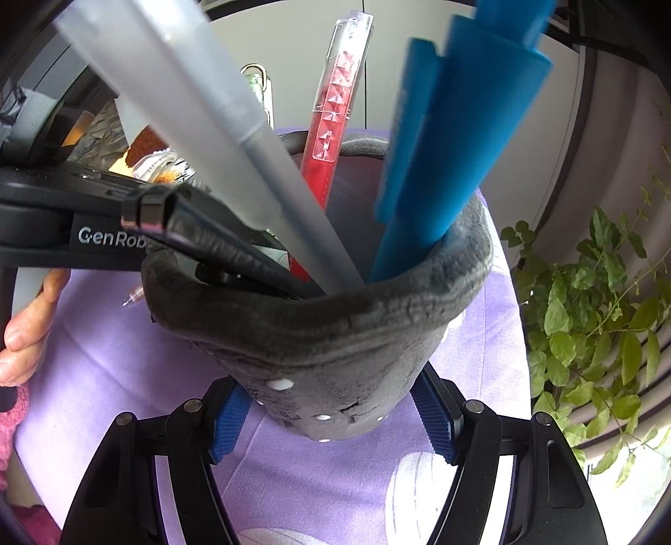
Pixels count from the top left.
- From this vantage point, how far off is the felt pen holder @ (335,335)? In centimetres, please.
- 4.1 cm
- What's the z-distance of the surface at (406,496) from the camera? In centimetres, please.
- 8.1 cm
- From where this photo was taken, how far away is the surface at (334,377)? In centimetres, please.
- 4.9 cm
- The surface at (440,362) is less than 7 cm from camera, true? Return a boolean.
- false
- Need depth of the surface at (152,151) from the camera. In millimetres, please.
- 262 mm
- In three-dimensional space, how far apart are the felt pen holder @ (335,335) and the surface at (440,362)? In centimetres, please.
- 10.3 cm
